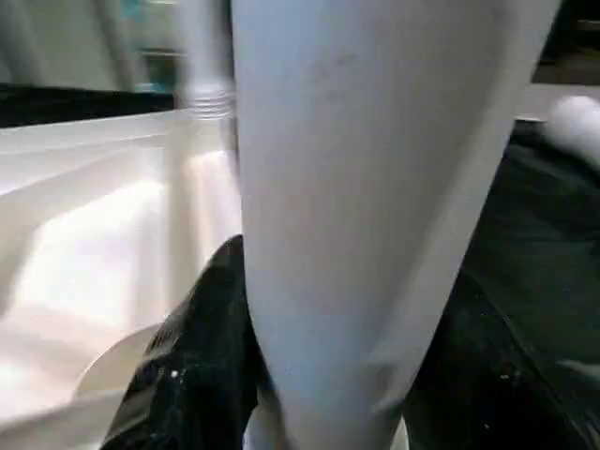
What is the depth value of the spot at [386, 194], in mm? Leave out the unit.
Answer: 48
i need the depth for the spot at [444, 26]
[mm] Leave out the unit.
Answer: 37
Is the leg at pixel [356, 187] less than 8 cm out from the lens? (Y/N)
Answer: Y.
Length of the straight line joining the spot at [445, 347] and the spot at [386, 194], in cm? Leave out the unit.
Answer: 4
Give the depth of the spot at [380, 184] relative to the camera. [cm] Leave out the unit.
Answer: 5
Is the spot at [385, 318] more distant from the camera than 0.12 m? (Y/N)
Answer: N.
